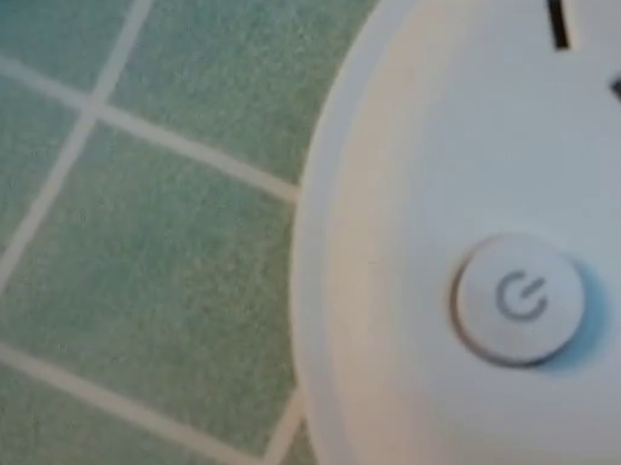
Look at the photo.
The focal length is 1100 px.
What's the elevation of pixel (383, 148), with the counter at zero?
It's 2.8 centimetres up.
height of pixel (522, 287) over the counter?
It's 3.2 centimetres up.
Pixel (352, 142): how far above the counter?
Its height is 2.7 centimetres.
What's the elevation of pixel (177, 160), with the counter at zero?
It's 0.0 centimetres up.
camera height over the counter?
It's 15.6 centimetres up.
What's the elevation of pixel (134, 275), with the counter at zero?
Its height is 0.0 centimetres.
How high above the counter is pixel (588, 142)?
Its height is 3.0 centimetres.
